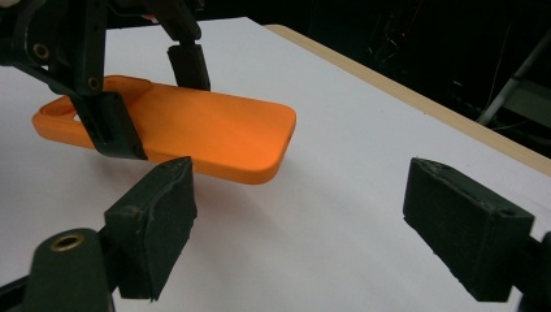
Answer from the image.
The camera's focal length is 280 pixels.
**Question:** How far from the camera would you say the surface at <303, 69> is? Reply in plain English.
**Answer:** 42.4 cm, roughly.

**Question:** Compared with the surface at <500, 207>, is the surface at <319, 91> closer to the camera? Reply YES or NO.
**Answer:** NO.

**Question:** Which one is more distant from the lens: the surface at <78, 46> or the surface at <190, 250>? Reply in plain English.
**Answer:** The surface at <190, 250> is more distant.

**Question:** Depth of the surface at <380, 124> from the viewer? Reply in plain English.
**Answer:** 33.7 cm or so.

